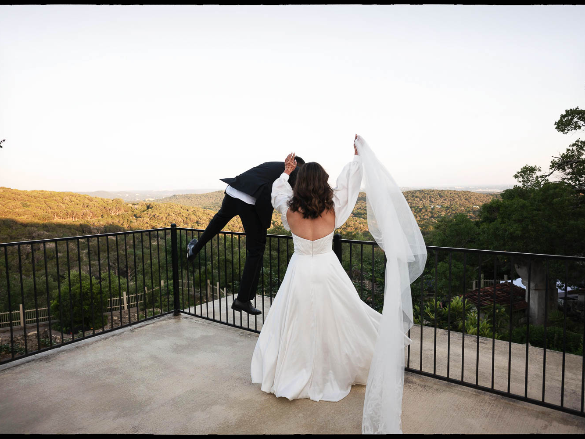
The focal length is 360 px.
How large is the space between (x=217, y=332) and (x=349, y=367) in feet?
6.43

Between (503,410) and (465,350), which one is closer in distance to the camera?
(503,410)

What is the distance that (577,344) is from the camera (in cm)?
1480

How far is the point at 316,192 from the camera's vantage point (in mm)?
2600

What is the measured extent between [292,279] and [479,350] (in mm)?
2721

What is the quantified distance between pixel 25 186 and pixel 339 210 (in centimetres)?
3360

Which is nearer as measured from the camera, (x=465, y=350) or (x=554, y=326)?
(x=465, y=350)

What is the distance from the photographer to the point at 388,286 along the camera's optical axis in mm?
2344

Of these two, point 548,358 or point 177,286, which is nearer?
point 548,358

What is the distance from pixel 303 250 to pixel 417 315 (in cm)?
1451

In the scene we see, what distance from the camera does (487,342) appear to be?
443cm

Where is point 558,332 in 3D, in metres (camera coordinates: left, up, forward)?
(-11.64, -4.95, 15.78)

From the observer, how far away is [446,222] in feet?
88.2

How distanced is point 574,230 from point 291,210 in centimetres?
1975

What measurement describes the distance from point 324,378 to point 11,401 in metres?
2.37

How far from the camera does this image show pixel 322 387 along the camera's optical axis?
2.72m

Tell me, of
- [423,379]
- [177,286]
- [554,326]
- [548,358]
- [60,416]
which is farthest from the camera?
[554,326]

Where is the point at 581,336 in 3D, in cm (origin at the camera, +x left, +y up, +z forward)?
(-1185, -479, 1477)

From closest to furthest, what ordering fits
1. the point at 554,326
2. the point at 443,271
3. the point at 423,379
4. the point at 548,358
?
the point at 423,379
the point at 548,358
the point at 554,326
the point at 443,271

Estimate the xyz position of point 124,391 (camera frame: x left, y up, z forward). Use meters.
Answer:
(1.33, -1.36, 2.85)

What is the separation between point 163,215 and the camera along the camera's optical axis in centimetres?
2631

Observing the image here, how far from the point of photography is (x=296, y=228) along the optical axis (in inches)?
108

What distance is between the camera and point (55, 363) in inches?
133
